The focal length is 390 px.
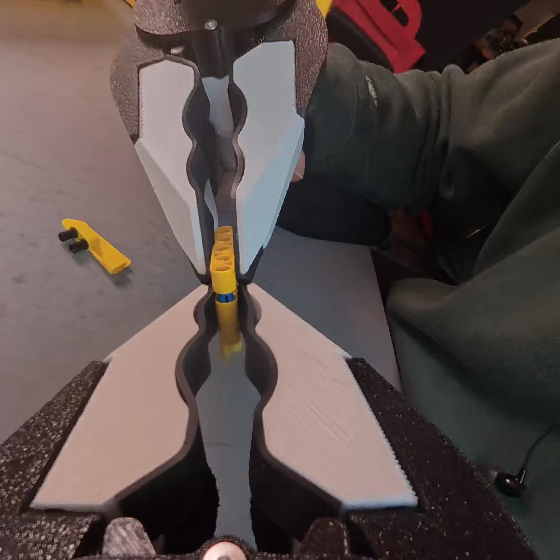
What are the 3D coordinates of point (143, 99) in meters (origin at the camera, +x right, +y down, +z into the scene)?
(-0.057, -0.072, 0.162)

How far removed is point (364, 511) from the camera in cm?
6.1

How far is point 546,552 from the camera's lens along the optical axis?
196 mm

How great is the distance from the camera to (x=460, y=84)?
379 mm

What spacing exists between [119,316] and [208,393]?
0.059 metres

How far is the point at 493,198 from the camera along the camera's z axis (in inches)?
14.70

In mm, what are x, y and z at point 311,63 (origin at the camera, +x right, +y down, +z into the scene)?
(10, -81, 163)

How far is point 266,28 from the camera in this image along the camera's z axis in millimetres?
175

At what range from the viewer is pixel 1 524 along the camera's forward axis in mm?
52

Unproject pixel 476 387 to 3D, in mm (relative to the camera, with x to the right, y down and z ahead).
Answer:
(124, 72, 262)

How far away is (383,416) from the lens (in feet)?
0.264

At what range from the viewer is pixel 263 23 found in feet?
0.577

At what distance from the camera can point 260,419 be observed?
0.252 ft
